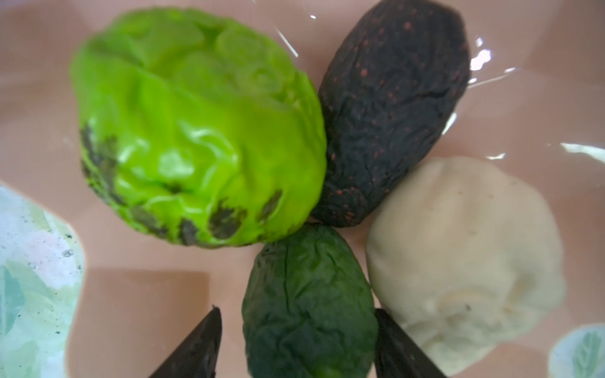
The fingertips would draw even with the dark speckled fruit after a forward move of 10 millimeters.
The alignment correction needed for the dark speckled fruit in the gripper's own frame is 29 millimeters right and 80 millimeters up.
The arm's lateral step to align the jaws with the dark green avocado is 3 millimeters right.
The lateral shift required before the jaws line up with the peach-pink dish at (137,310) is 71 millimeters left.
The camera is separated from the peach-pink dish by 93 millimeters.
